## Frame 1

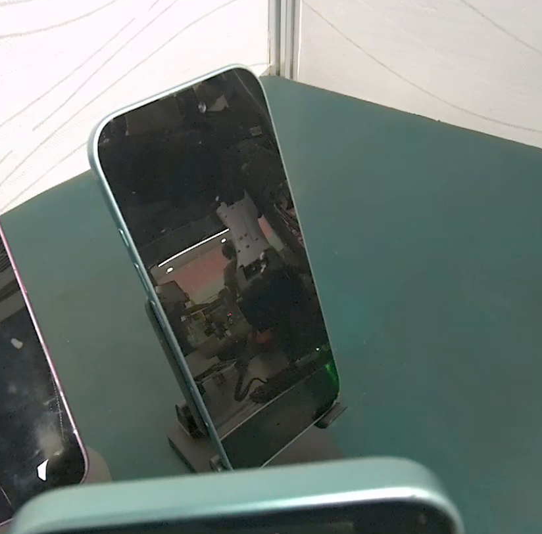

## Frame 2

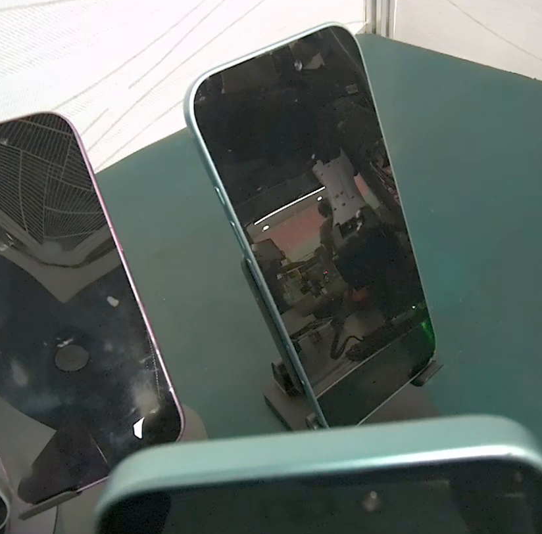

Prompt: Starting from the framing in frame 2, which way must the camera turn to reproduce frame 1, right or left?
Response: right

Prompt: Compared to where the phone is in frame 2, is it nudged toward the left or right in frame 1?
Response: left

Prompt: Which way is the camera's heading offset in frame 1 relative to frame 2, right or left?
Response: right

